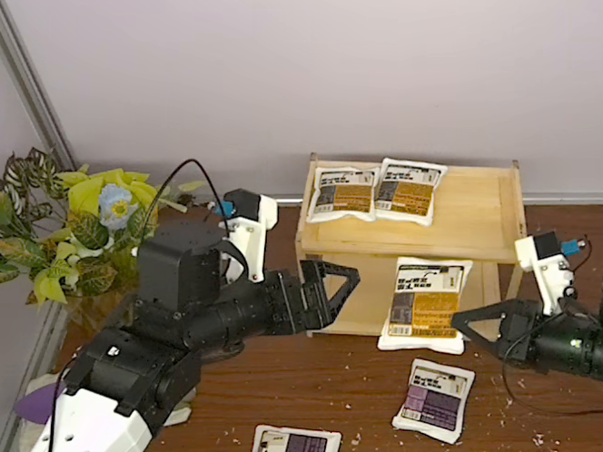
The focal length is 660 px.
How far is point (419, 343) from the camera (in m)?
0.743
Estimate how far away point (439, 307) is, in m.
0.745
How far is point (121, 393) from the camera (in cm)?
50.7
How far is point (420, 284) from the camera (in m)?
0.769
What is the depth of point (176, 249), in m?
0.531
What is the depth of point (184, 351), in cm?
54.3
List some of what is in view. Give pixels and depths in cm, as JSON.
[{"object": "yellow coffee bag", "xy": [406, 189], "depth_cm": 93.0}, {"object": "yellow coffee bag", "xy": [341, 191], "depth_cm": 93.3}]
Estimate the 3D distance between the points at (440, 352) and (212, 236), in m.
0.300
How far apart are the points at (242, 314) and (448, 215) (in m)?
0.395
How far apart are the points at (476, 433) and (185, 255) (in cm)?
57.2
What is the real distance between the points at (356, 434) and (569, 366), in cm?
39.6
